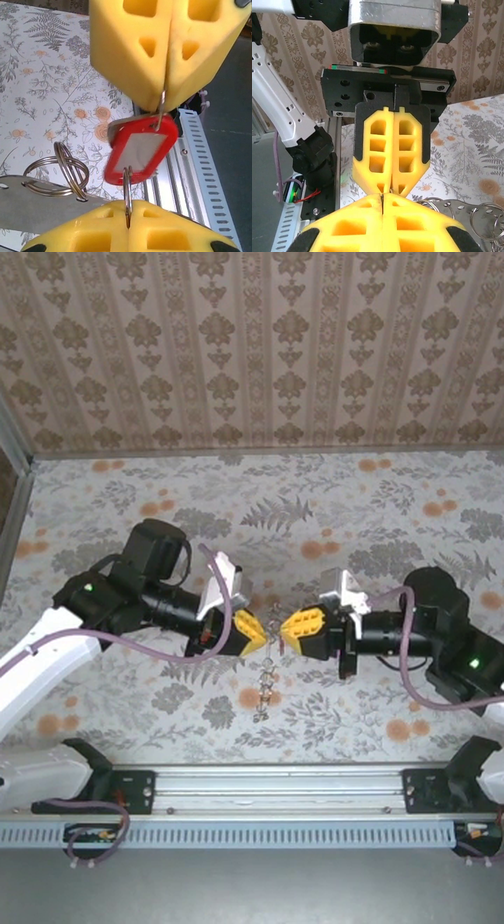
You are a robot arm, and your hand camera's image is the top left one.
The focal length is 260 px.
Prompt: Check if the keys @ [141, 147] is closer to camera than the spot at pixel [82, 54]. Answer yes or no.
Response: Yes

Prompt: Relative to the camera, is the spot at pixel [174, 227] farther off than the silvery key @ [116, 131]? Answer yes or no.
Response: No

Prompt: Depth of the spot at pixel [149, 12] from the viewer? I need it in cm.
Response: 8.2 centimetres

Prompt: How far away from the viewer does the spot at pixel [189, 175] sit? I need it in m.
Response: 0.428 metres

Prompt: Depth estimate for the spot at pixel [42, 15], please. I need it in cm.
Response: 59.1 centimetres

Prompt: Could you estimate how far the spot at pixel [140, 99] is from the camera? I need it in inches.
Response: 3.3 inches

